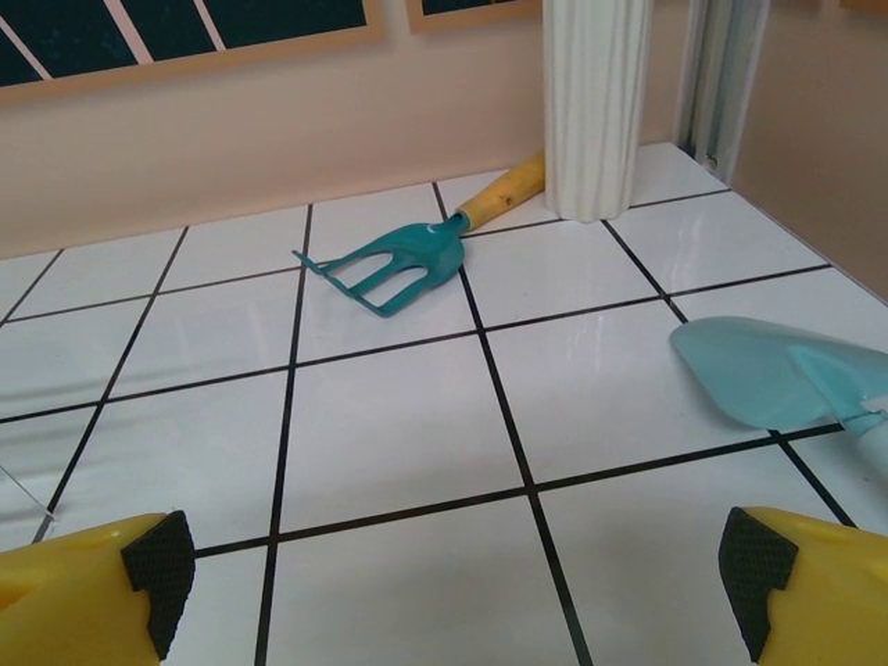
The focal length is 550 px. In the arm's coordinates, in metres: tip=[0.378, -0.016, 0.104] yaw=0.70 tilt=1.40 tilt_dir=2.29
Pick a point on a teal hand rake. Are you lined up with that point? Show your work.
Teal hand rake: at (394, 264)
Going straight down, the gripper lands: below the image
Error right in the image ≈ -0.043 m
Error up in the image ≈ 0.245 m
Image right, in the arm's axes = (cos(yaw), sin(yaw)) = (cos(0.70), sin(0.70)) = (0.765, 0.644)
Image up, in the arm's axes = (-sin(yaw), cos(yaw)) = (-0.644, 0.765)
Move = error right * image right + error up * image up = -0.043 * (0.765, 0.644) + 0.245 * (-0.644, 0.765) = (-0.191, 0.160) m
New position = tip + move = (0.378, -0.016) + (-0.191, 0.160) = (0.187, 0.144) m
Length of the move = sqrt((-0.191)^2 + 0.160^2) = 0.249 m
Lined up (within 0.02 m)? 0.249 >= 0.02, so no
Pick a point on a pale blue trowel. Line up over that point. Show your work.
Pale blue trowel: at (776, 366)
Going straight down, the gripper lands: below the image
Error right in the image ≈ 0.118 m
Error up in the image ≈ 0.108 m
Image right, in the arm's axes = (cos(yaw), sin(yaw)) = (cos(0.70), sin(0.70)) = (0.765, 0.644)
Image up, in the arm's axes = (-sin(yaw), cos(yaw)) = (-0.644, 0.765)
Move = error right * image right + error up * image up = 0.118 * (0.765, 0.644) + 0.108 * (-0.644, 0.765) = (0.021, 0.159) m
New position = tip + move = (0.378, -0.016) + (0.021, 0.159) = (0.399, 0.143) m
Length of the move = sqrt(0.021^2 + 0.159^2) = 0.160 m
Lined up before the move (within 0.02 m)? 0.160 >= 0.02, so no
